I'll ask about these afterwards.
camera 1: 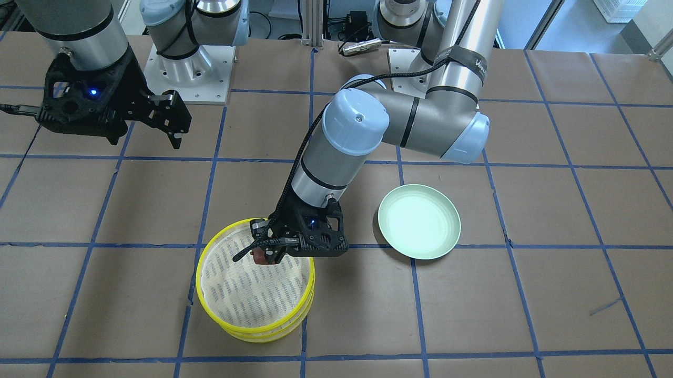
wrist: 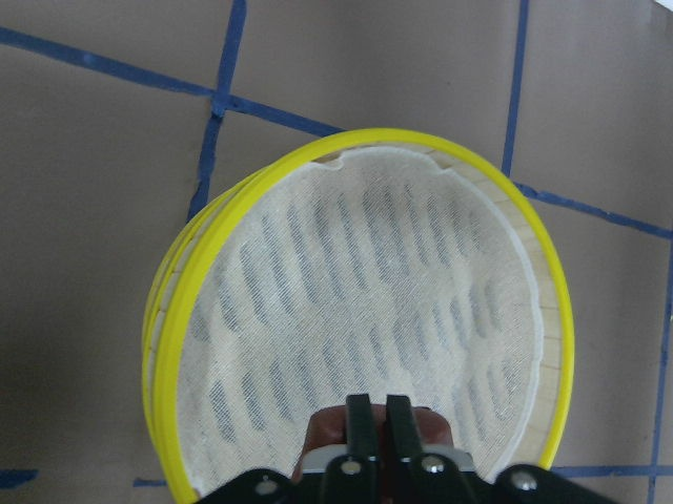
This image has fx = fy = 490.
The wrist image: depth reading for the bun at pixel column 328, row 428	156 millimetres
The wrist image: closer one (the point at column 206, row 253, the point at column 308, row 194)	the point at column 206, row 253
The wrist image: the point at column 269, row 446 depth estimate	239 millimetres
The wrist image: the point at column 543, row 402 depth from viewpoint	277 millimetres
